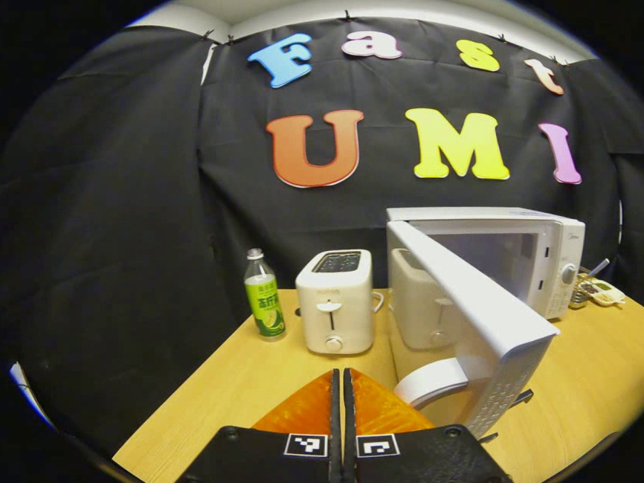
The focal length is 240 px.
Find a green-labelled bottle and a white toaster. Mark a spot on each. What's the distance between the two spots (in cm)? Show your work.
Green-labelled bottle: pixel (264, 295), depth ≈ 42.3 cm
White toaster: pixel (336, 298), depth ≈ 36.5 cm
Gap in the image plane ≈ 13.5 cm
Depth gap = 42.3 − 36.5 = 5.8 cm
Distance = √(gap in the image plane² + depth gap²) = √(13.5² + 5.8²) = 14.7 cm
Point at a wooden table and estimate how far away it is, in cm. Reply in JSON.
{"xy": [228, 390], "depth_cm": 29.7}
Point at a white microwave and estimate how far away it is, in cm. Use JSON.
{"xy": [532, 246], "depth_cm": 36.2}
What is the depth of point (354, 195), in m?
0.693
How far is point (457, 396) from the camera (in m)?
0.114
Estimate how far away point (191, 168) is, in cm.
61.2
